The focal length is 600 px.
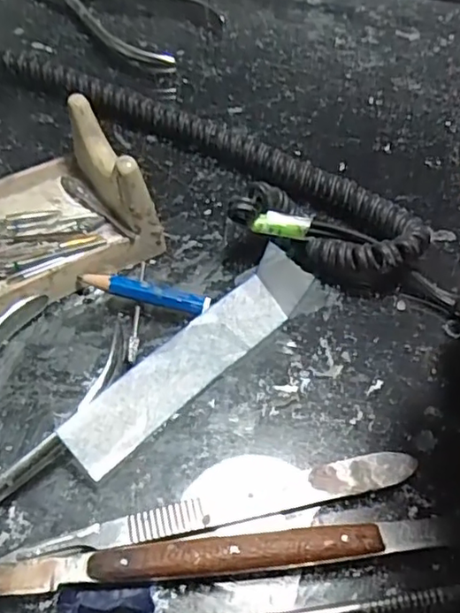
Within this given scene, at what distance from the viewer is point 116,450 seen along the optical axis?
0.19 metres

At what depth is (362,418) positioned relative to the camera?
0.685 ft

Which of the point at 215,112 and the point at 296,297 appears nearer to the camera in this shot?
the point at 296,297

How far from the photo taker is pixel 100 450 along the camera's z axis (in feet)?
0.62

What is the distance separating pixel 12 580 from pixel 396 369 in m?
0.14

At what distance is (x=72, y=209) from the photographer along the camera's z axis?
0.25 m

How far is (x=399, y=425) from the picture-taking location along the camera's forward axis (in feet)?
0.68

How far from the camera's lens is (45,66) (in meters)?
0.30

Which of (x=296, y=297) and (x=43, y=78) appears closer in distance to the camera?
(x=296, y=297)

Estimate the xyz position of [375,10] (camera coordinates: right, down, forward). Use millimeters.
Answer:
(89, -182, 374)

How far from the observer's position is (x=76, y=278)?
227 mm

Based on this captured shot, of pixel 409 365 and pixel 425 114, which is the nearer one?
pixel 409 365

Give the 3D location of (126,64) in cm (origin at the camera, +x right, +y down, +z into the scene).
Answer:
(-5.5, -12.8, 32.0)

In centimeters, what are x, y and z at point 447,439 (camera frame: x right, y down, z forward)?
(7.4, 4.5, 20.5)

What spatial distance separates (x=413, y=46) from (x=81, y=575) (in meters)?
0.33

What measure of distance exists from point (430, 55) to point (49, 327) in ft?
0.88

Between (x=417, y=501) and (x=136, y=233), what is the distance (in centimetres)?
13.8

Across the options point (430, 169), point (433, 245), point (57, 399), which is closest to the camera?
point (57, 399)

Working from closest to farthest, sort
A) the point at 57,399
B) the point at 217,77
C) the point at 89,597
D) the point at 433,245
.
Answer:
the point at 89,597 → the point at 57,399 → the point at 433,245 → the point at 217,77

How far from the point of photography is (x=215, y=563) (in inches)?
6.61

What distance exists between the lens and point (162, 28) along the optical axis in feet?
1.16

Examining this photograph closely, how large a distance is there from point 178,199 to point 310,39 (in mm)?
153

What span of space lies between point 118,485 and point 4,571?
0.132 feet
